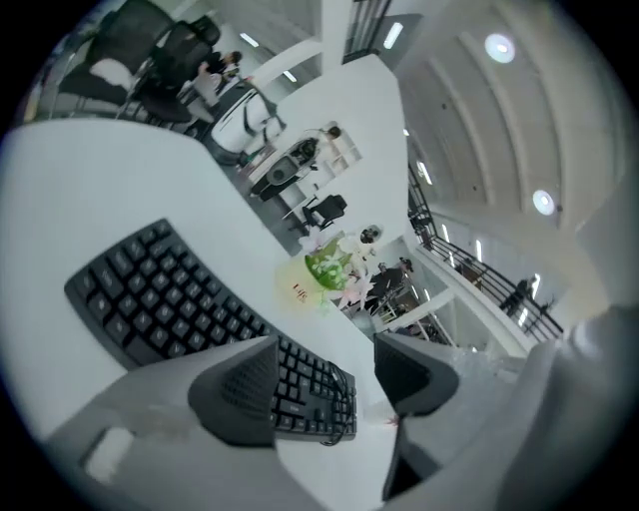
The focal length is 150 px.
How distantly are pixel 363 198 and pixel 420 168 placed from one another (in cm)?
452.9

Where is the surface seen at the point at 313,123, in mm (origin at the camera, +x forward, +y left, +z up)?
(2116, 172, 2380)

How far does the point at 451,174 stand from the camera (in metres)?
3.941

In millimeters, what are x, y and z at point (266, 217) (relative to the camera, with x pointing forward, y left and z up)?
(1999, 795, 582)

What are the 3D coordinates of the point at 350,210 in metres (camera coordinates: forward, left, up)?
(2.901, -0.562, 0.969)

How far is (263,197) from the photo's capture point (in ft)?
6.959

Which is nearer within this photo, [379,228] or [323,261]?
[323,261]

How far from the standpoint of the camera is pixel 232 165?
1.826 metres

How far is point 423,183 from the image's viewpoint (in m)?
5.451

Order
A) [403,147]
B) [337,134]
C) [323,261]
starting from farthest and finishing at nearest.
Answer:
1. [403,147]
2. [337,134]
3. [323,261]

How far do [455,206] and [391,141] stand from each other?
4.433 m

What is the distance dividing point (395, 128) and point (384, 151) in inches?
20.89

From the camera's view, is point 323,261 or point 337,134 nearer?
point 323,261

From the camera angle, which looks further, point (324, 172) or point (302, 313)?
point (324, 172)

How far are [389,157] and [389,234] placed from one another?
1.597 m

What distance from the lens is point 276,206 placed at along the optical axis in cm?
251.8

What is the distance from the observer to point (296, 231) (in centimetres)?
270.4

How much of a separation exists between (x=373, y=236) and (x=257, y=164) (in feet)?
8.705

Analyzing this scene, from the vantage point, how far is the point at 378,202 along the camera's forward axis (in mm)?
2837

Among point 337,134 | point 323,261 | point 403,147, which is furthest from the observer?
point 403,147

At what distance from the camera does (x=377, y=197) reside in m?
2.788

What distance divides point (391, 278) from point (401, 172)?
210.6 centimetres

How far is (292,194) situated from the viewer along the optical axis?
2.732m
